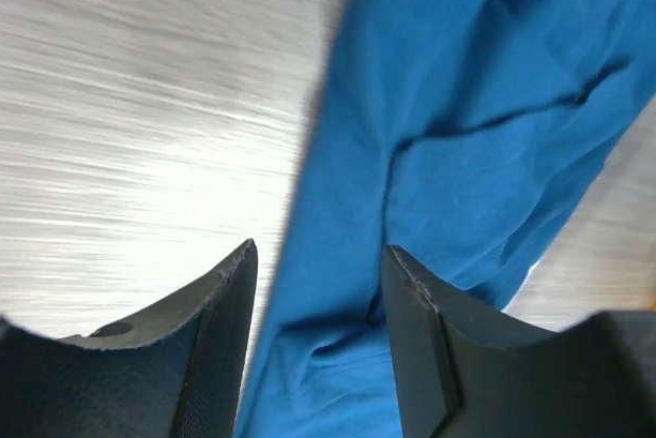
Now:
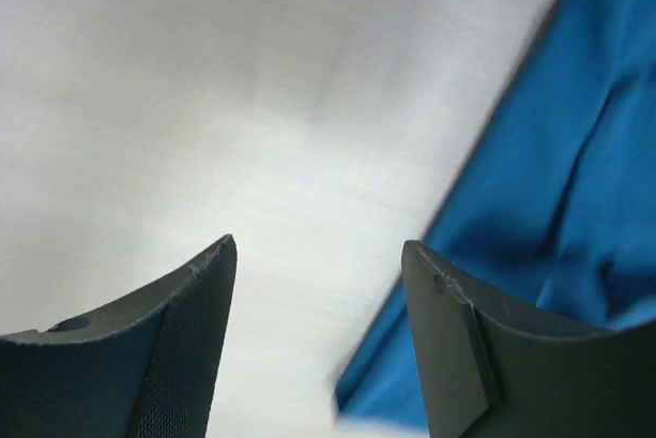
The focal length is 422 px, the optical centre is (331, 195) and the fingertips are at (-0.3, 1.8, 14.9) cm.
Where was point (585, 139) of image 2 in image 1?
[383, 200]
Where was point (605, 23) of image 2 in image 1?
[367, 101]
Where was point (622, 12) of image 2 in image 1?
[377, 91]
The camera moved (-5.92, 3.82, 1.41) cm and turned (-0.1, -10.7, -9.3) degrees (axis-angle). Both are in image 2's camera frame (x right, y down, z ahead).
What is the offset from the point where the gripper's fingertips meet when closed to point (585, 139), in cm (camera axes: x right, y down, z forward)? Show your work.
Same point in image 1: (383, 200)
Lens distortion: small
Without the rotation = (383, 200) rotated by (0.1, 10.7, 9.3) degrees = (464, 215)
Shift in x = 464 - 585 = -121 px
Pixels from centre = 464 - 331 = 133 px
Depth = (focal length * move right - pixels from centre * move ahead) / shift = (422 * (-5.92) - 133 * 1.41) / (-121) = (-2498.24 - 187.53) / (-121) = -2685.77 / (-121) = 22.2 cm
Right of the camera = (x - centre x) * depth / focal length = (585 - 331) * 22.2 / 422 = 13.4 cm
Down from the camera = (y - centre y) * depth / focal length = (139 - 195) * 22.2 / 422 = -2.9 cm
From the fingertips = (right, down, depth) - fingertips = (13.4, -2.9, 22.2) - (-0.3, 1.8, 14.9) = (13.7, -4.7, 7.3) cm
If I closed now, would that point be between the fingertips? no
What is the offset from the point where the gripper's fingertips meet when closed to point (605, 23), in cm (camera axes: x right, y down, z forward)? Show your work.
Same point in image 1: (367, 101)
Lens distortion: small
Without the rotation = (367, 101) rotated by (0.1, 10.7, 9.3) degrees = (464, 111)
Shift in x = 464 - 605 = -141 px
Pixels from centre = 464 - 331 = 133 px
Depth = (focal length * move right - pixels from centre * move ahead) / shift = (422 * (-5.92) - 133 * 1.41) / (-141) = (-2498.24 - 187.53) / (-141) = -2685.77 / (-141) = 19.0 cm
Right of the camera ≈ 12.5 cm
Down from the camera ≈ -7.9 cm
From the fingertips = (right, down, depth) - fingertips = (12.5, -7.9, 19.0) - (-0.3, 1.8, 14.9) = (12.8, -9.7, 4.1) cm
If I closed now, would that point be between the fingertips? no
